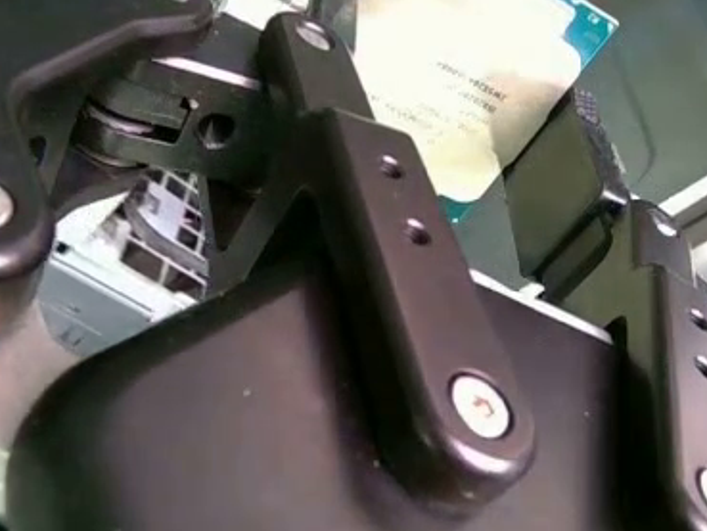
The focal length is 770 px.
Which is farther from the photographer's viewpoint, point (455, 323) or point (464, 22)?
point (464, 22)

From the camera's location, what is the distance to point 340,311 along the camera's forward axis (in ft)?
0.233

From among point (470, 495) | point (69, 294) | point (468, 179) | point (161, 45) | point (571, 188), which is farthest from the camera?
point (69, 294)

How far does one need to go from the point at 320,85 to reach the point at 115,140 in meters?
0.027

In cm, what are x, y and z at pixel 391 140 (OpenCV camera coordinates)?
(0.4, -1.4, 8.5)

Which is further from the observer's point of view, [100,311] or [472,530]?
[100,311]

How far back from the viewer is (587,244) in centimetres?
11.6

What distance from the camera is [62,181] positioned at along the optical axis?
0.308ft

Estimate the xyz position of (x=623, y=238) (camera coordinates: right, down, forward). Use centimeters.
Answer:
(3.8, -0.4, 10.8)

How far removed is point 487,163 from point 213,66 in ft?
0.208

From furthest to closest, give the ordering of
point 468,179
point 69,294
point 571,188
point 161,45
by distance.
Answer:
point 69,294
point 468,179
point 571,188
point 161,45

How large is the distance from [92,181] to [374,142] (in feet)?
0.124

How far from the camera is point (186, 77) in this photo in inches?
3.76

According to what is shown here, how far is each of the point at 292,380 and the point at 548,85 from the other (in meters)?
0.091

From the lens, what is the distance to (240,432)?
0.188ft

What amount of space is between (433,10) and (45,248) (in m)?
0.085

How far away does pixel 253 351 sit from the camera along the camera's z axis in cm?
6.4

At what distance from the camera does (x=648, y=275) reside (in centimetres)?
9.4

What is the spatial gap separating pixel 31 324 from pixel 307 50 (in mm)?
51

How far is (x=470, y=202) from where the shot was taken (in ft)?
0.491

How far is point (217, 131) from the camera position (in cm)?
10.3

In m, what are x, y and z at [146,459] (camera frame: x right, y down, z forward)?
(-0.014, 0.013, 0.053)
